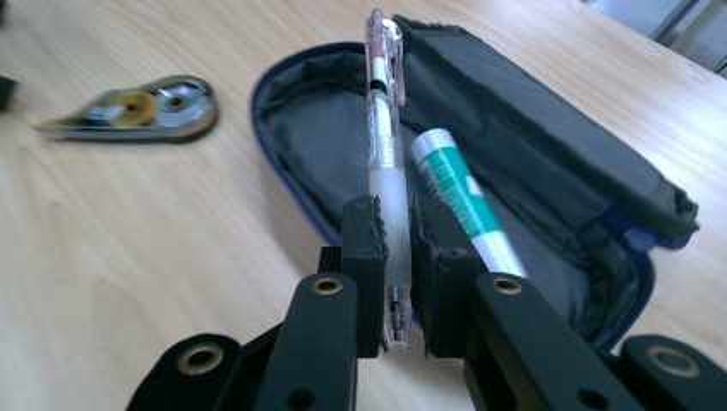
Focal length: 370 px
### What's the distance from my viewpoint to the open pencil case seen at (x=549, y=163)? [centimetres] Roughly is fine.
~20 centimetres

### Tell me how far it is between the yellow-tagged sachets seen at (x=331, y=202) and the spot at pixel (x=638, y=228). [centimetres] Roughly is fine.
not in frame

### Checking: how far is the spot at pixel (x=102, y=375) from my camera right now? [centimetres] Roughly is fine.
~16 centimetres

